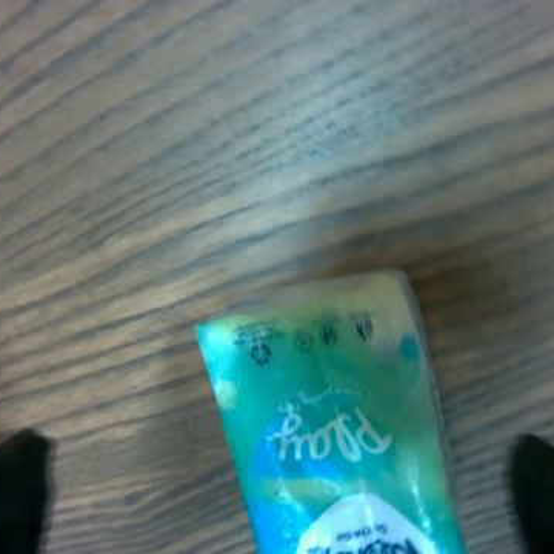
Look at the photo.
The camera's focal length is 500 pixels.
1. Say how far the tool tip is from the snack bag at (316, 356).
Around 2.2 centimeters.
